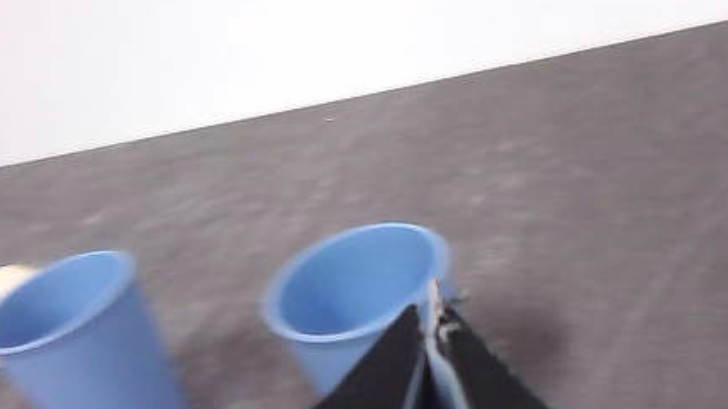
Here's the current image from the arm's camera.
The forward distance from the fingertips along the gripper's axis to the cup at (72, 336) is 8.0 in.
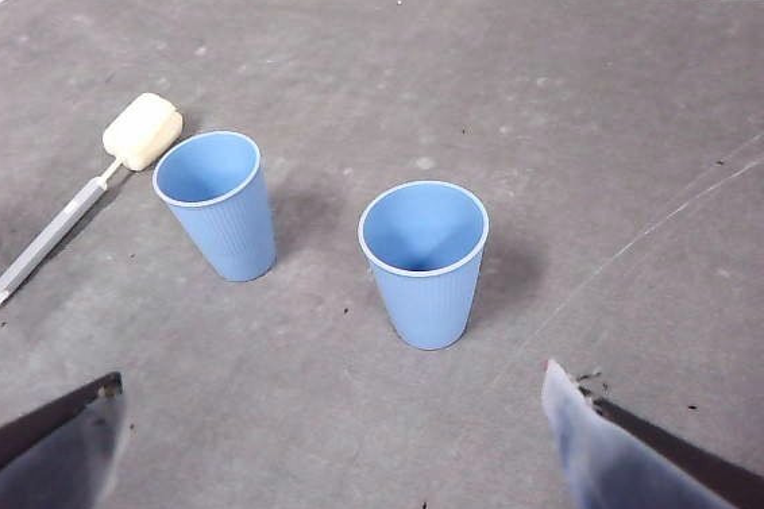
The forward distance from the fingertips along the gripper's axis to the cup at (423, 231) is 12.0 in.
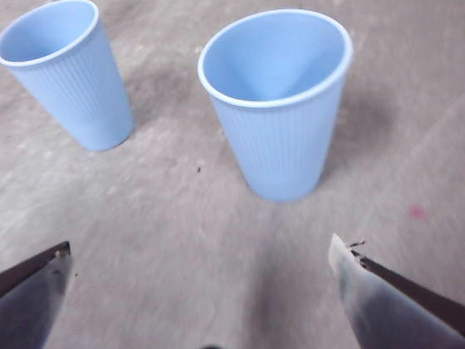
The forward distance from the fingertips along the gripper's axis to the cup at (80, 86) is 6.8 in.
